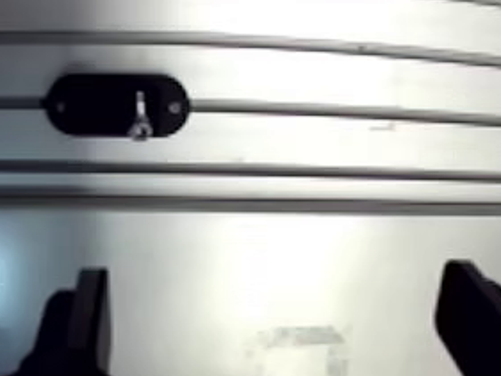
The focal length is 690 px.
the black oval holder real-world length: 10.9 centimetres
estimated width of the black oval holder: 4.5 centimetres
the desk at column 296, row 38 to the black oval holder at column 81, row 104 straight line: 16.6 centimetres
